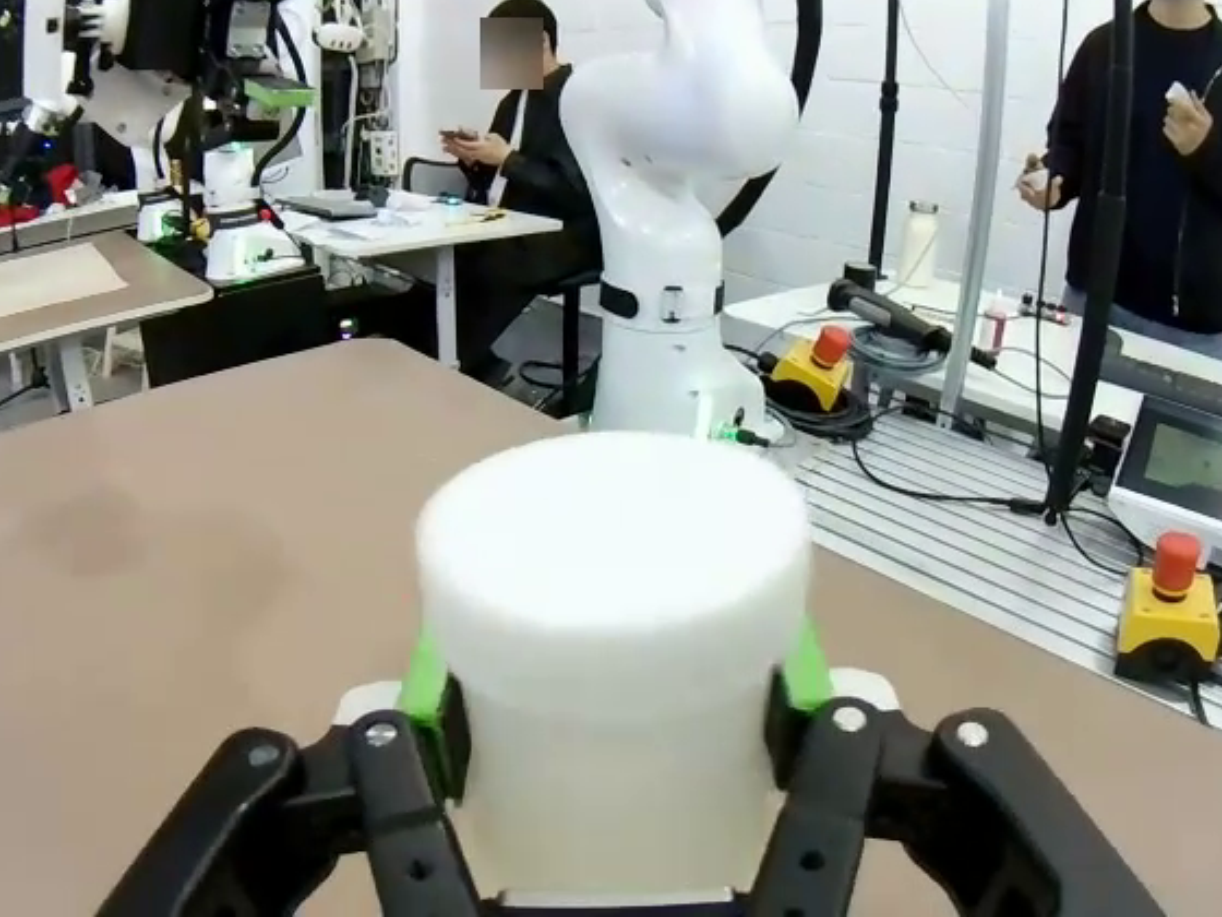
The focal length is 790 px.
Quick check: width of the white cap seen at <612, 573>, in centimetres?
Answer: 5.9 centimetres.
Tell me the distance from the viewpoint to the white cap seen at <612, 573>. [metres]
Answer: 0.111 metres.
